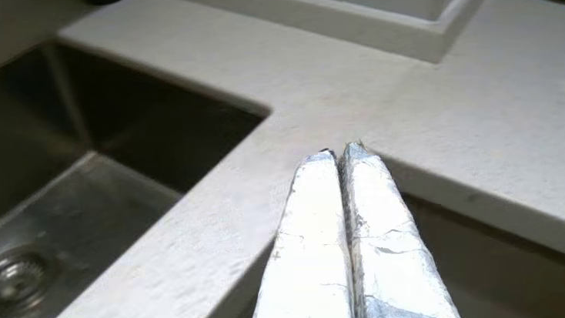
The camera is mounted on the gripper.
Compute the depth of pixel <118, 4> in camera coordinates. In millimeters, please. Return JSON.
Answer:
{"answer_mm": 750}
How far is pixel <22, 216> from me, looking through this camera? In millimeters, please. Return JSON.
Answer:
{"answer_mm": 743}
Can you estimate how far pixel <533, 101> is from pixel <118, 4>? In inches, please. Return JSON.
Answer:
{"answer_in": 22.7}
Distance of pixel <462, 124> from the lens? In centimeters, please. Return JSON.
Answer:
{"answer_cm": 50.0}
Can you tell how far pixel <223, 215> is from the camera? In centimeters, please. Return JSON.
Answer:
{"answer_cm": 42.9}
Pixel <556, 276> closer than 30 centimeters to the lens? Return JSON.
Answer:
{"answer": false}
